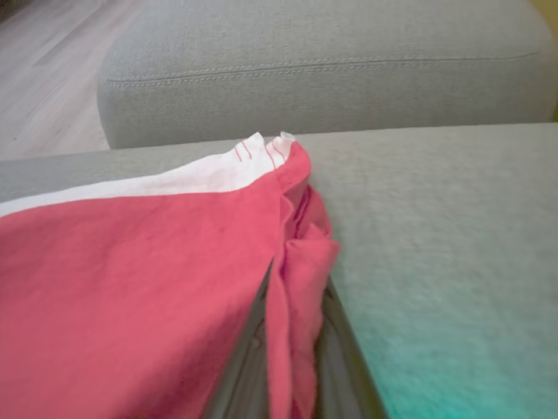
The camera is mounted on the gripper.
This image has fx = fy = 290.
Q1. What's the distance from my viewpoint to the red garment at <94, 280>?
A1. 0.124 metres.

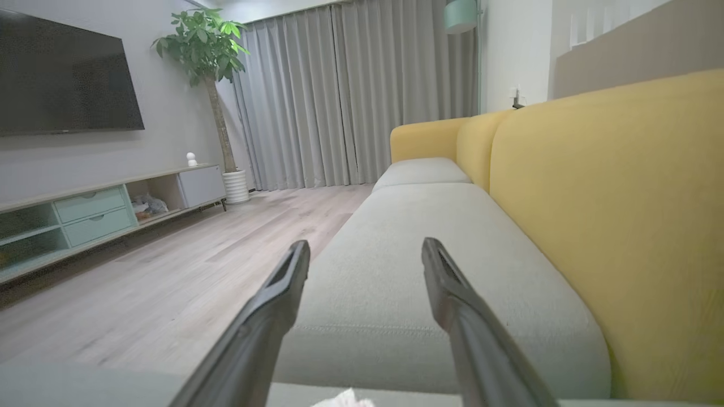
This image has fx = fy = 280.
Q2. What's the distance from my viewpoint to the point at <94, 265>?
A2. 1.771 metres.

